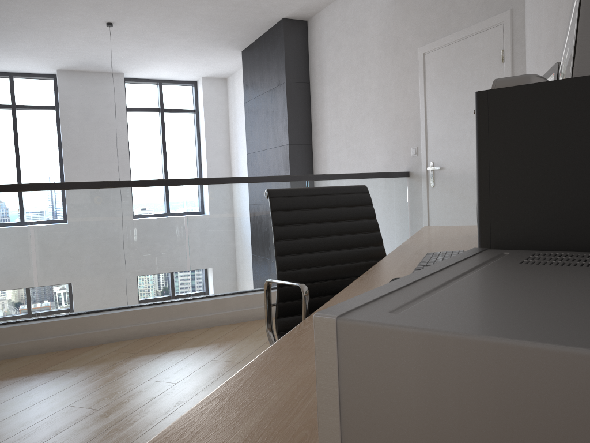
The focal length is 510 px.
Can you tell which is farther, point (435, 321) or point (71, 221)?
point (71, 221)

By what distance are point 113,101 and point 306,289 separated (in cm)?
766

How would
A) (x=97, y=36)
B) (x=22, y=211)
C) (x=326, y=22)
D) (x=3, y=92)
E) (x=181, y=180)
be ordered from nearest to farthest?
(x=22, y=211) < (x=181, y=180) < (x=326, y=22) < (x=97, y=36) < (x=3, y=92)

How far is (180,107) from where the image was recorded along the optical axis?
364 inches

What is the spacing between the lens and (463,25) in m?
3.86

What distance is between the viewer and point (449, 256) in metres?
1.55

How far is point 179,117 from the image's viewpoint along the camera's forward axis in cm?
923

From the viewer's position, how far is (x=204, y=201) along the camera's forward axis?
382 cm

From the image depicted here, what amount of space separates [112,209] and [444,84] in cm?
271

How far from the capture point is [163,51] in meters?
7.21

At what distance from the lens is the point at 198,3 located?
17.8 ft

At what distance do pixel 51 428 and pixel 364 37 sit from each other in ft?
14.2

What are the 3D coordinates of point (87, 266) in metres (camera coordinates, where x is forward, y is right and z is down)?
(3.49, -1.42, 0.31)

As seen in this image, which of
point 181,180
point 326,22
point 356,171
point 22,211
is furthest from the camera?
point 326,22

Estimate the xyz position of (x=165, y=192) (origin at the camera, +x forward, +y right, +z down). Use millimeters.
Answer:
(3694, -935, -210)

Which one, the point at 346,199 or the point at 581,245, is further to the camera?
the point at 346,199

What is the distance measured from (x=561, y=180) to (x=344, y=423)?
334 mm

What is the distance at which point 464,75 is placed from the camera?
3883mm

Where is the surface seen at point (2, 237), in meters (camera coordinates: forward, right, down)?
(3.27, -1.88, 0.11)

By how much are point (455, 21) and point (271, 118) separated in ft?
9.93

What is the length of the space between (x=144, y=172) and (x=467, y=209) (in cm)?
650

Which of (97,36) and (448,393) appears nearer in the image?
(448,393)

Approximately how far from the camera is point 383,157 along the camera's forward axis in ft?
16.1
